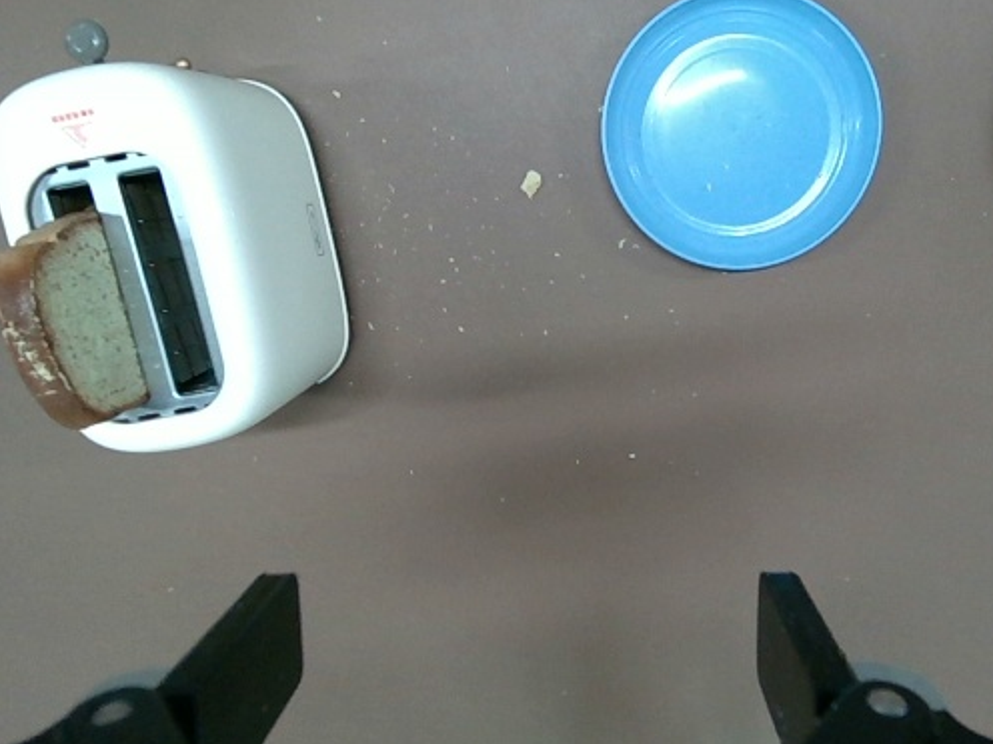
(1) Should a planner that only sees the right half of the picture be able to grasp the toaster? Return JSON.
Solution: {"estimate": "no"}
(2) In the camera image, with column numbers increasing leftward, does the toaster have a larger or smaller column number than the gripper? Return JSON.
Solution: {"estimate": "larger"}
